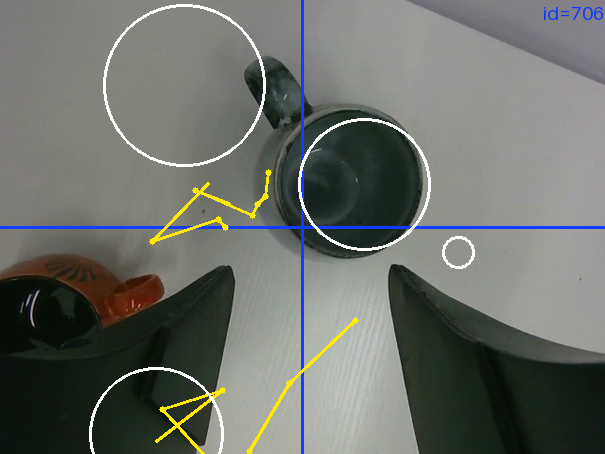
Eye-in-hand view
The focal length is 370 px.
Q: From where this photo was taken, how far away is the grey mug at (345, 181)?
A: It's about 26.6 cm away.
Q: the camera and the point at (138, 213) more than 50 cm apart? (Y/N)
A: N.
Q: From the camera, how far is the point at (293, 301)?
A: Somewhere near 27.4 cm.
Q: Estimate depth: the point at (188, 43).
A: It's roughly 24.9 cm from the lens.
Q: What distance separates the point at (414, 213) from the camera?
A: 19.2 cm.
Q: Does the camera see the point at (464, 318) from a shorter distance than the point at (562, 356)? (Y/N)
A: N.
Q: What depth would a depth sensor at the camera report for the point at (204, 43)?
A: The camera is 25.1 cm from the point at (204, 43).
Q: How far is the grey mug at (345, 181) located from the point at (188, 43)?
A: ~14.3 cm
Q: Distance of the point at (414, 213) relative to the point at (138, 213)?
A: 18.2 cm or so.
